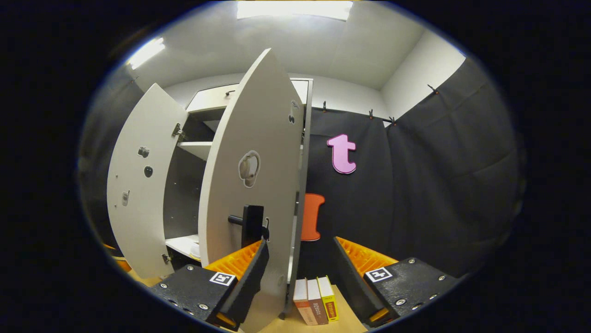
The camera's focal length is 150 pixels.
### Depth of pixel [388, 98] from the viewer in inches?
60.6

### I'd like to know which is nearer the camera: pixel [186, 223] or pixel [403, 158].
pixel [186, 223]

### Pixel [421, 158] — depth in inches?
24.0

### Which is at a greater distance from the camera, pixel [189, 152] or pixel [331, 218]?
pixel [331, 218]

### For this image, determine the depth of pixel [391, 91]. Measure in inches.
56.7

